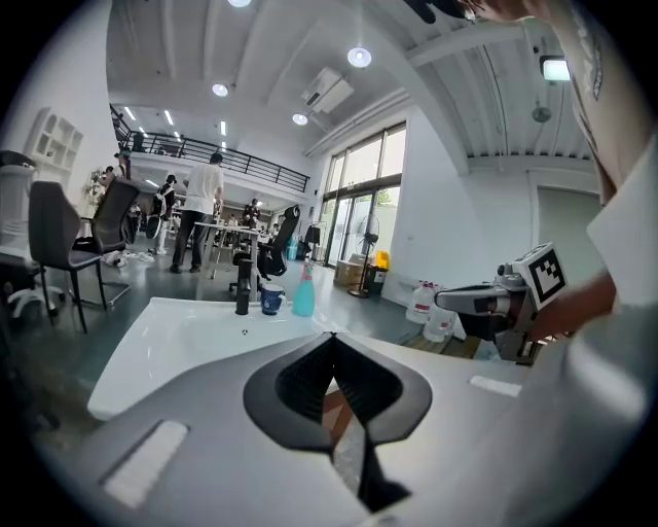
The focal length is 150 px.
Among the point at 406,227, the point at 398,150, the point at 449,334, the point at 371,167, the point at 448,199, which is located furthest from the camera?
the point at 371,167

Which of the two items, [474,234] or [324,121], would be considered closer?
[474,234]

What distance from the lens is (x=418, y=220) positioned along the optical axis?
250.7cm

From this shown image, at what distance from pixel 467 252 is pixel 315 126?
6.304m

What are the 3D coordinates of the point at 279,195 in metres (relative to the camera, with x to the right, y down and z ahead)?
(-1.974, -2.536, 5.459)

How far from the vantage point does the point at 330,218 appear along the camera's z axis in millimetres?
5175

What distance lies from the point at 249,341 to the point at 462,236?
276.8 cm

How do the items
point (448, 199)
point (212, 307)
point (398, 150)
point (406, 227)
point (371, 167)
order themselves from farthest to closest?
point (371, 167)
point (398, 150)
point (406, 227)
point (448, 199)
point (212, 307)

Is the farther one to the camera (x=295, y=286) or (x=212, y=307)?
(x=295, y=286)

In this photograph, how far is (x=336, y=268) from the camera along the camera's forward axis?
3.344 m

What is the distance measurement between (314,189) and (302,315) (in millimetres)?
6050

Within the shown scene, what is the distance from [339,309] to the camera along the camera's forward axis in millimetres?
1914

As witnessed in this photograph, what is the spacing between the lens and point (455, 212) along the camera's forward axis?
2000 millimetres

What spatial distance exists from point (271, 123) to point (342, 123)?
9.954ft

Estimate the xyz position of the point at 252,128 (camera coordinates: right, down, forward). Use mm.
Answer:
(-2995, -5089, 4438)

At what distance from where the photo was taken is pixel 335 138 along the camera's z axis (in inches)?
177.70

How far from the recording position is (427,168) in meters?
2.365

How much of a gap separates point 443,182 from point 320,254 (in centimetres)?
412.2

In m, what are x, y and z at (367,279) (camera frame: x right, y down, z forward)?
(0.699, 0.339, 2.936)

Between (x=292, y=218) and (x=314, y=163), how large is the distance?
5.783m

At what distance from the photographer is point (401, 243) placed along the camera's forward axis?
2750mm

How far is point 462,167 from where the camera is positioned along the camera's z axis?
1.695 meters

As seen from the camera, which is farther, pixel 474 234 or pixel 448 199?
pixel 448 199
